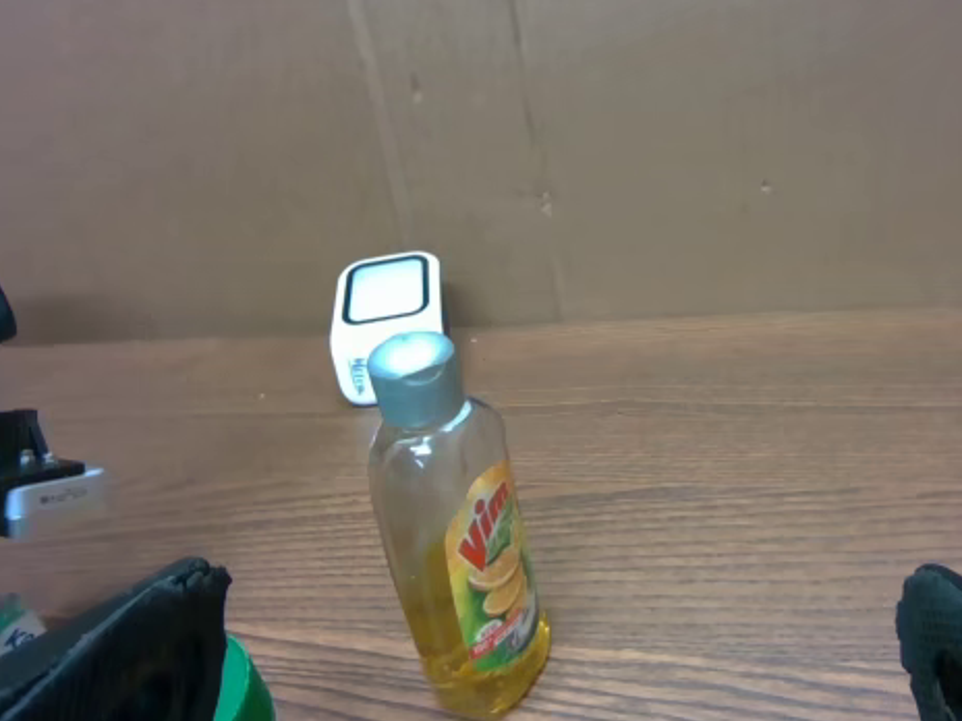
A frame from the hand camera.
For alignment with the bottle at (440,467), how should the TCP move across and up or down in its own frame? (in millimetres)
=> You'd move 50 mm to the left and 67 mm down.
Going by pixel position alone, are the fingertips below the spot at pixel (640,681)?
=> No.
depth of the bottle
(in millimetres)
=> Depth: 240 mm.
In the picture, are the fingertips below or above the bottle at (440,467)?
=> The fingertips appear below the bottle at (440,467) in the picture.
